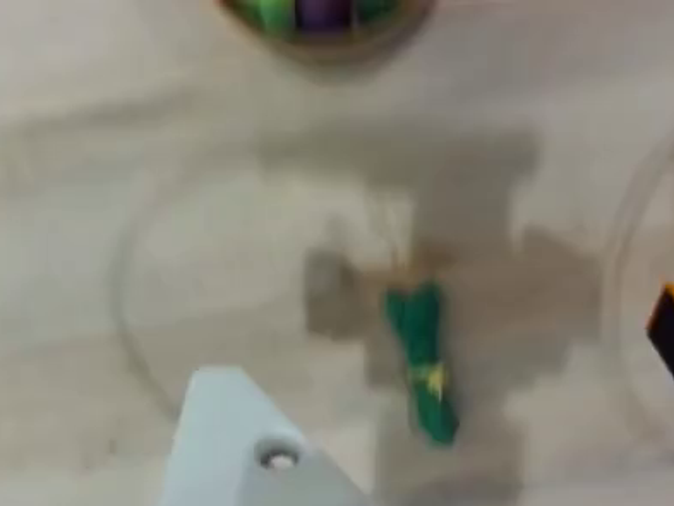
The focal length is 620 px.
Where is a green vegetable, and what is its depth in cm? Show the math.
Position in the image: (421, 361)
Endpoints: (411, 289), (431, 442)
Size in pixels = √((431 - 411)² + (442 - 289)²) = 154 px
Physical size ≈ 10.3 cm
Distance = focal length × physical size / size in pixels = 620 × 10.3 / 154 = 41.5 cm
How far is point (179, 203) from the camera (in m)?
0.424
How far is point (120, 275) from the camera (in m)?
0.422
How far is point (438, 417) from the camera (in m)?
0.409
